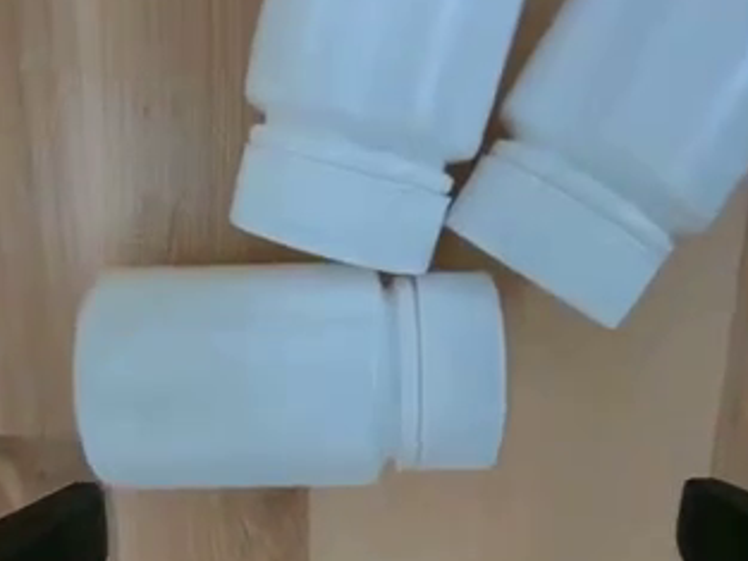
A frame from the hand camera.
Going from the top of the image toward the bottom, which do you get to later: the close bottle at [385, 27] or the cap at [567, 232]?

The cap.

A person stands opposite the camera, facing it. Is 'reach right from the close bottle at [385, 27]' the right advice for getting the cap at [567, 232]?

No.

After a left-right mirror of this image, would the cap at [567, 232] sit in the right or left half?

Left.

